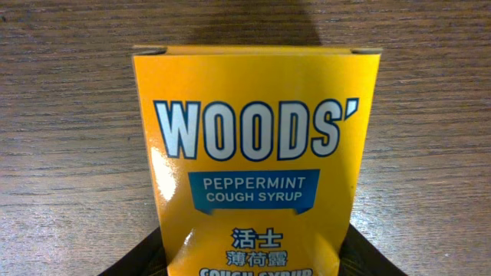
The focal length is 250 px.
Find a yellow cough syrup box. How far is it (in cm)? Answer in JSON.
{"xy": [256, 110], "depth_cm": 5.7}
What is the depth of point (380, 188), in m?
0.12
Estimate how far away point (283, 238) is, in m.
0.07
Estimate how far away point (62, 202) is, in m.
0.11
